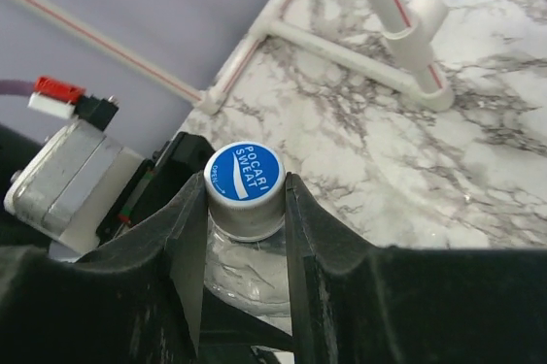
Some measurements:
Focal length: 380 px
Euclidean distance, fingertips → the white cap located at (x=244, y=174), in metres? Distance is 0.02 metres.
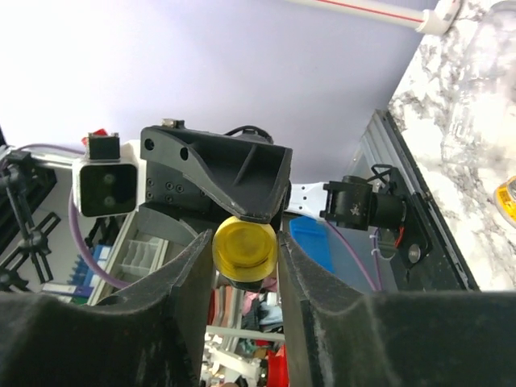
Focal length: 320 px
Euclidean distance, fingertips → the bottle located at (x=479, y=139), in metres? Distance is 0.42 metres.
